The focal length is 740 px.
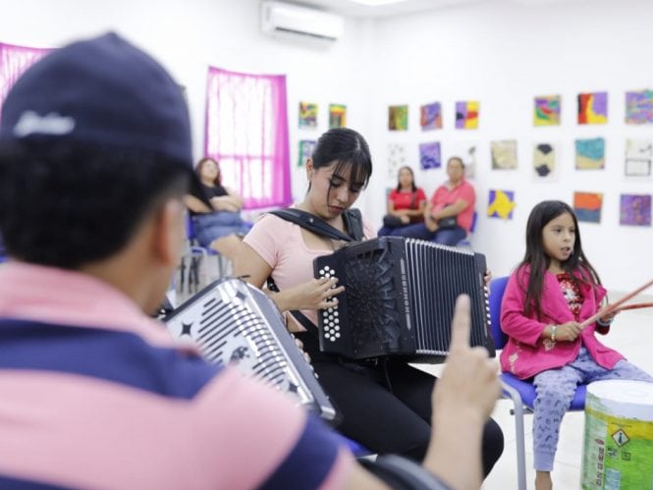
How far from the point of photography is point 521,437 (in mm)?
2266

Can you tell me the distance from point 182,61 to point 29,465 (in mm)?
6456

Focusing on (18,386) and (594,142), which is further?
(594,142)

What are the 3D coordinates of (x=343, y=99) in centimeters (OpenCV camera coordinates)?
(18, -157, 799)

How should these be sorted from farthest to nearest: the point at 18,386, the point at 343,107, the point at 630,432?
the point at 343,107 > the point at 630,432 > the point at 18,386

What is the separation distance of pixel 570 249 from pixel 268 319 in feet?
4.84

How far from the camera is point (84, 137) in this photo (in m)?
0.58

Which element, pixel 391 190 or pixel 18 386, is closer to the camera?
pixel 18 386

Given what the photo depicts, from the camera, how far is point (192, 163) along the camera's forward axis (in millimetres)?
683

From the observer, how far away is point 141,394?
55cm

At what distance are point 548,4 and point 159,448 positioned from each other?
702 centimetres

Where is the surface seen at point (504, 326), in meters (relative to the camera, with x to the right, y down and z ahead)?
(0.59, 0.27, 2.47)

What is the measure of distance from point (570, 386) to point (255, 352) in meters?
1.24

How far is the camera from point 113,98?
23.3 inches

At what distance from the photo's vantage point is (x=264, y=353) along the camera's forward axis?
1452 millimetres

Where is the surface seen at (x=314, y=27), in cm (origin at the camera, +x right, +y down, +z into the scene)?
(-12, -218, 739)

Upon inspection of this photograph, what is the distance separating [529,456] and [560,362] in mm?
700

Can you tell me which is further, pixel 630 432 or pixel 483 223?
pixel 483 223

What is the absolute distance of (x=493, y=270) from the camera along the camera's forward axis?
7.35 metres

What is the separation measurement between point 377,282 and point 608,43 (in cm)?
533

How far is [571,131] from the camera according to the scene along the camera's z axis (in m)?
6.66

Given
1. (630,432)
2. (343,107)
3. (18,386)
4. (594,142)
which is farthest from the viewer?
(343,107)

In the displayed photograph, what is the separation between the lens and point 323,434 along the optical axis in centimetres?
64
